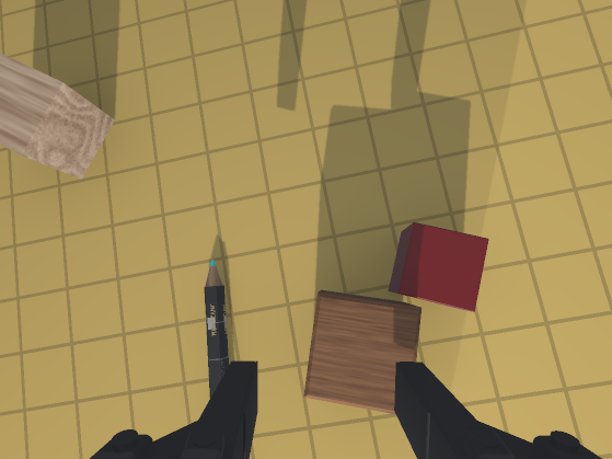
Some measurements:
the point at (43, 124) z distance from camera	0.145 m
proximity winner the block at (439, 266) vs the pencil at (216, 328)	the block
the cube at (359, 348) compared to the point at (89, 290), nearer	the cube at (359, 348)
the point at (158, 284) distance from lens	0.165 m
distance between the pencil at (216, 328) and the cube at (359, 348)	0.066 m
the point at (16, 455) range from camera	0.159 m
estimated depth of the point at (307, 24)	0.178 m
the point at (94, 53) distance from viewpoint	0.187 m
